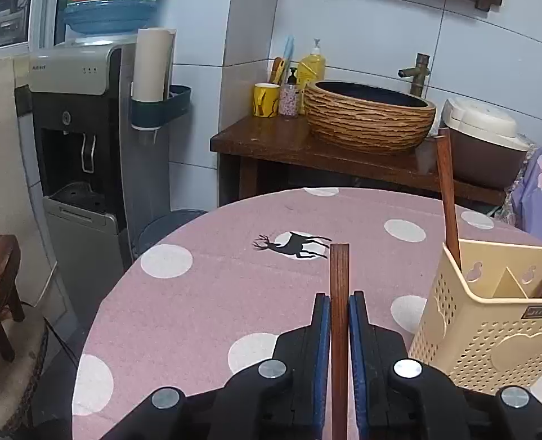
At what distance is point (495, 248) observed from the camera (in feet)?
0.766

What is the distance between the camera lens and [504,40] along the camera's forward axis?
35.38 inches

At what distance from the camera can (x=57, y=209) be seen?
2.846 ft

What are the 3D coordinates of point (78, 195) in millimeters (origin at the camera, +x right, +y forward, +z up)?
(-558, 880, 66)

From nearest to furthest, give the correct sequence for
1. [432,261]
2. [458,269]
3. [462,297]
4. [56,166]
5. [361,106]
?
[462,297]
[458,269]
[432,261]
[361,106]
[56,166]

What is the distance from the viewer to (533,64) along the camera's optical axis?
896 millimetres

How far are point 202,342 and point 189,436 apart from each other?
28.2 cm

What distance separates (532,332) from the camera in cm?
18.7

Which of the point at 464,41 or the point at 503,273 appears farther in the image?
the point at 464,41

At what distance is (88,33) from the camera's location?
68.2 centimetres

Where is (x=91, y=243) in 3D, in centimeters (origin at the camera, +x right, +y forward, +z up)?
(-51.3, 88.3, -6.5)

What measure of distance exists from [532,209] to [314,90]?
0.653 metres

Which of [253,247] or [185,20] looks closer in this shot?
[253,247]

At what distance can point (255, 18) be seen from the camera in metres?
0.952

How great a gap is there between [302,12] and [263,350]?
1150 millimetres

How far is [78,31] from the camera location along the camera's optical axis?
0.684 meters

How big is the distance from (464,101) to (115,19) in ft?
2.977

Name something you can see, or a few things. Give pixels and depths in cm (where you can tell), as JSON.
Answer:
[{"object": "cream utensil caddy", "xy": [502, 321], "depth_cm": 18.2}, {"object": "water dispenser", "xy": [86, 141]}, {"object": "brown wooden chopstick", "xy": [339, 287], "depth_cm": 11.5}]
